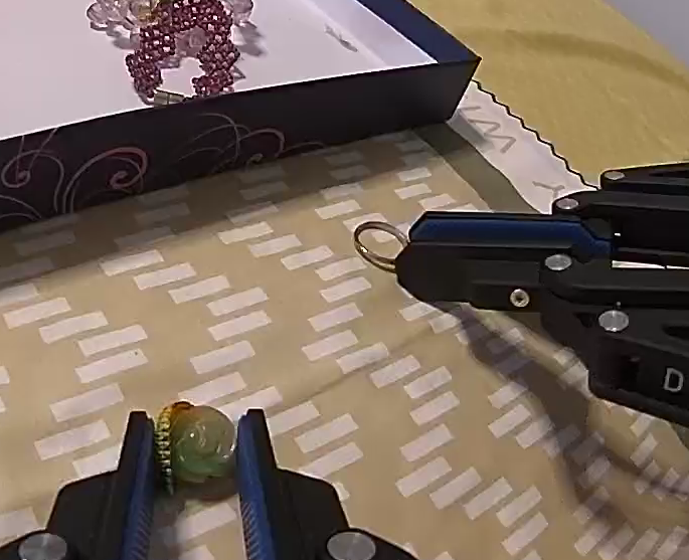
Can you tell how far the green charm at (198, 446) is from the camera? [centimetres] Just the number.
12.1
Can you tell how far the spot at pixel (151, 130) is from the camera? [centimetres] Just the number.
15.2
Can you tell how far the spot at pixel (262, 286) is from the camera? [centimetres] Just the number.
16.6
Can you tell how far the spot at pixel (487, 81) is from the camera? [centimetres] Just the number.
30.3
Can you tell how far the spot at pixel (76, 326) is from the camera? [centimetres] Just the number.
13.7
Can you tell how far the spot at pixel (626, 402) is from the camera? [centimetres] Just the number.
12.8
